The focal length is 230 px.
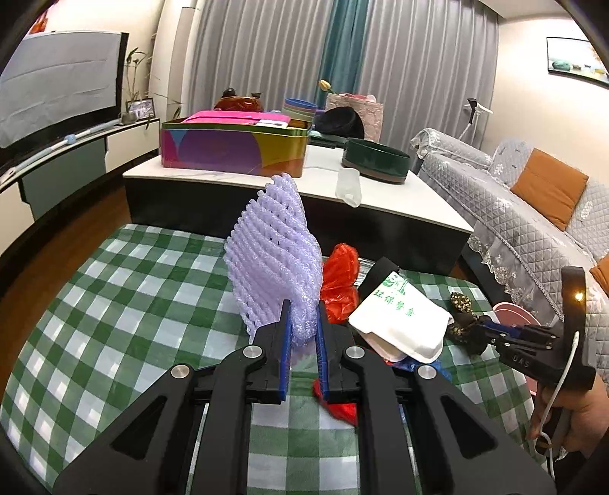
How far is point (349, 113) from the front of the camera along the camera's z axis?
0.63 metres

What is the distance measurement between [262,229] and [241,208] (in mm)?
183

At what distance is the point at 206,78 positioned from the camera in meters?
1.61

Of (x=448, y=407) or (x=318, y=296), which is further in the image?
(x=318, y=296)

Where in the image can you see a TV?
[56,84]

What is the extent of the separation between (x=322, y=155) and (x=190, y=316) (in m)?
0.45

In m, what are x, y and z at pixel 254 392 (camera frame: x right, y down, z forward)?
(-0.015, 0.044, 0.061)

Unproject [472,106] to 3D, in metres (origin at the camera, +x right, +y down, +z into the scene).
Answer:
(1.546, -1.306, 1.437)

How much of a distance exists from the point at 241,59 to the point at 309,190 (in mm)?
2091

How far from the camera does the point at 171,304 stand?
238 mm

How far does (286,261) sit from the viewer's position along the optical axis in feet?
0.44

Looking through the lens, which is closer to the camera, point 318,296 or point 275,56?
point 318,296

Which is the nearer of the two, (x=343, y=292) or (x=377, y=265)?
(x=343, y=292)

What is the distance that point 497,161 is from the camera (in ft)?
4.37

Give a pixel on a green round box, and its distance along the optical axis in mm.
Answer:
[375,160], 397 mm

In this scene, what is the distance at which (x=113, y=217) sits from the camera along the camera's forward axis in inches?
37.01

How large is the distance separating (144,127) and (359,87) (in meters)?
1.74

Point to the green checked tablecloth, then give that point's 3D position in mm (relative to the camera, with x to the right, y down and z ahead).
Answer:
[113, 305], at (-234, 70, 211)

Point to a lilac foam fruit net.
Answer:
[273,251]

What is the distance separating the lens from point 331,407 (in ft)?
0.55

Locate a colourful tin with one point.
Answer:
(236,147)

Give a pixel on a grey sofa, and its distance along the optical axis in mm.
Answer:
(491, 198), 771 mm

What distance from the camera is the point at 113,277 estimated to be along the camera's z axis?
0.24m
